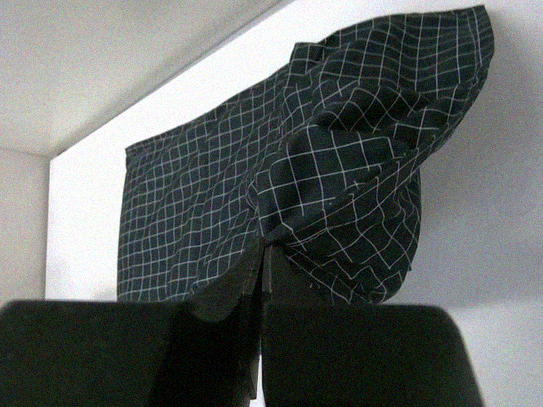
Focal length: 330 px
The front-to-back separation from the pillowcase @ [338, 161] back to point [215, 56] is 13.8 inches.
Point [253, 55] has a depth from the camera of 20.8 inches.
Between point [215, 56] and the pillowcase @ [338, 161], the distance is 17.5 inches.
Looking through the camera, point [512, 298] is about 12.0 inches away.
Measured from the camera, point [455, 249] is 13.2 inches away.
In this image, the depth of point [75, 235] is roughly 30.4 inches.
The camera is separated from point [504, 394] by 11.8 inches.
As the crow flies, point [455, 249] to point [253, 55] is 16.0 inches.
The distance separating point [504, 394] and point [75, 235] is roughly 32.9 inches.
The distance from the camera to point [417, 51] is 13.0 inches.
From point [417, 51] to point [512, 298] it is 10.0 inches.
